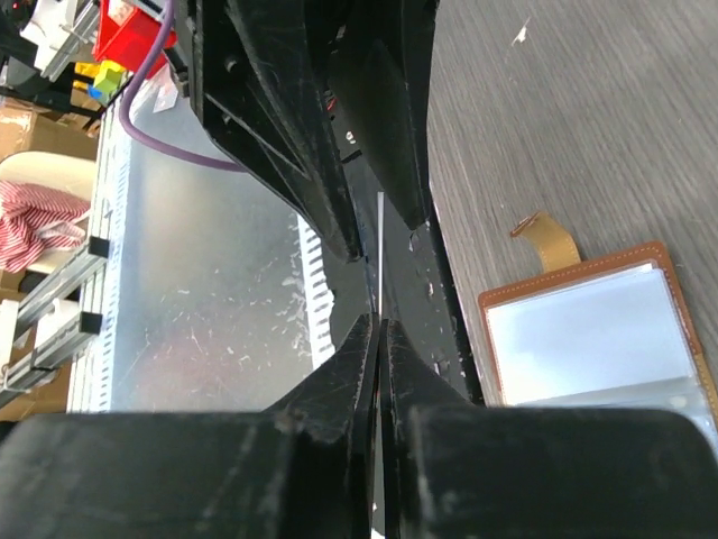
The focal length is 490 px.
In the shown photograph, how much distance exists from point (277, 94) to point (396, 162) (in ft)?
0.20

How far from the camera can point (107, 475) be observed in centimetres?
3.2

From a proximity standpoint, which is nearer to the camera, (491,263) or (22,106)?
(491,263)

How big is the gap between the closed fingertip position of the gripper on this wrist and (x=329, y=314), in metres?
0.24

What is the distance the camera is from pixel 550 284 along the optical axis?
0.26 m

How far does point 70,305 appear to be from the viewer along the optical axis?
2.473 feet

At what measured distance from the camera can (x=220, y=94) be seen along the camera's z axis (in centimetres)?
17.2

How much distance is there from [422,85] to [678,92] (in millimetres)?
177

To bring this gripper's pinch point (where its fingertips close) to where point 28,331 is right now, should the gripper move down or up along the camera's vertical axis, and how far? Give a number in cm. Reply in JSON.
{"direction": "down", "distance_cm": 8.8}

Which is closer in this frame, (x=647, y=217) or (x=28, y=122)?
(x=647, y=217)

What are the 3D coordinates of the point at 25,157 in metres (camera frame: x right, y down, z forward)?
(-0.987, -0.331, 1.489)

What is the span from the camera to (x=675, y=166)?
248mm

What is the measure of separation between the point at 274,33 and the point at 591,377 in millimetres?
212

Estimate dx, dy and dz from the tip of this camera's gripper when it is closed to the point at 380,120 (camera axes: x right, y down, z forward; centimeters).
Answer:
(0.3, -7.5, 3.9)

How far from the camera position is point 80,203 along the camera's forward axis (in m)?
1.55

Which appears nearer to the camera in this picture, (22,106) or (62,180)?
(62,180)

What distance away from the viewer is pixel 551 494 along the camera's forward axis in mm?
29

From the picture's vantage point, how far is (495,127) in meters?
0.33

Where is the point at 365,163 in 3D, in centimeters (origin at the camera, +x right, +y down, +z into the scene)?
(0.6, -8.8, 40.3)

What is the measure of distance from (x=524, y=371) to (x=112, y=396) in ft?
1.69

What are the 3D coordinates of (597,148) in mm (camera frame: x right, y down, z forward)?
(142, -72, 279)

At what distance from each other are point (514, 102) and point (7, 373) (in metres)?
0.83

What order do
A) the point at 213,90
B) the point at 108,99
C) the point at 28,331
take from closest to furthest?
the point at 213,90, the point at 28,331, the point at 108,99

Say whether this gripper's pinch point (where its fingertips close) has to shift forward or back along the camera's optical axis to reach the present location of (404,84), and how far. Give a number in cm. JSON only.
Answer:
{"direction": "forward", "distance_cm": 2.0}

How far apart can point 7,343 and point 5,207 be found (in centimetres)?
80.2

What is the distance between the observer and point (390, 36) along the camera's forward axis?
0.16 metres

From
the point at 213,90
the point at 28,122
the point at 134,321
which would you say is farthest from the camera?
the point at 28,122
